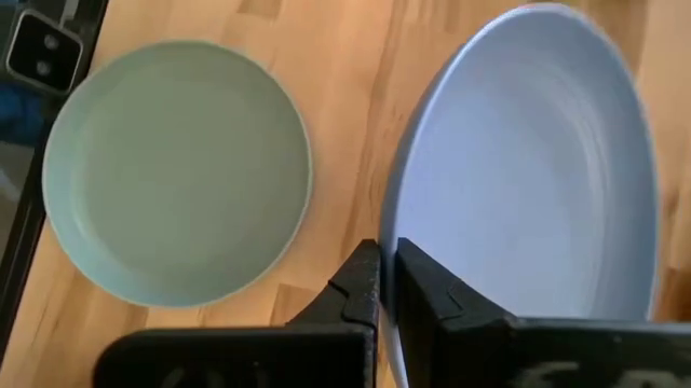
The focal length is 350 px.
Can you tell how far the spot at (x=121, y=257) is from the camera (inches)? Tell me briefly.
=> From where the picture was taken, the spot at (x=121, y=257) is about 10.0 inches away.
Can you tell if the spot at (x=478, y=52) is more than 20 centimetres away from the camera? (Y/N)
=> N
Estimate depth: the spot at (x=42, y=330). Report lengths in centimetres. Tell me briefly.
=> In this image, the depth of the spot at (x=42, y=330) is roughly 25.6 centimetres.
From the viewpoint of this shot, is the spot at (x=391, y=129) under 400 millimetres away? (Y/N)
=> Y
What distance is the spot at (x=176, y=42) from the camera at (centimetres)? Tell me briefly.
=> The spot at (x=176, y=42) has a depth from the camera of 25.0 centimetres.
